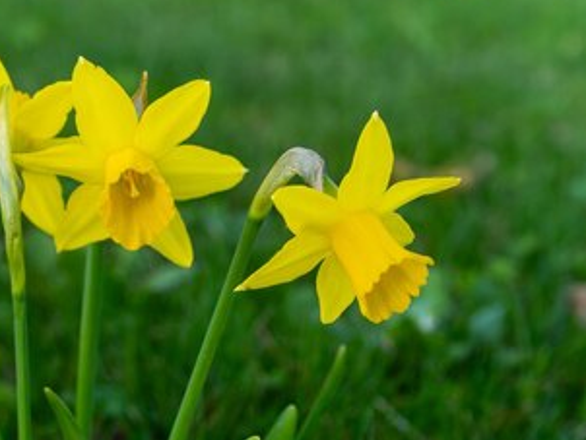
Input: How wide do my fingers need to spread to hold the yellow daffodil flower at pixel (354, 235)? No need to be exact.
Output: about 5 cm
Input: Estimate the distance between the camera and the yellow daffodil flower at pixel (354, 235). No need to be exact.
Output: about 51 cm
